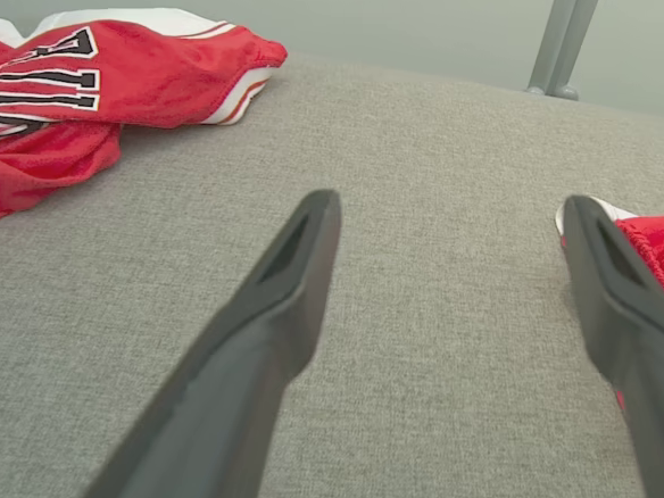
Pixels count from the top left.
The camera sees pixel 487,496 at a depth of 19.6 cm.
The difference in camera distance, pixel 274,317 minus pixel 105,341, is -15.1 cm.
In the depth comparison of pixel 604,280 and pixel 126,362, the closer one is pixel 604,280.
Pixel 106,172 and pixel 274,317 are 24.7 cm apart.
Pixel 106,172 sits 29.8 cm from the camera.
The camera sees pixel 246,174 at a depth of 30.5 cm.
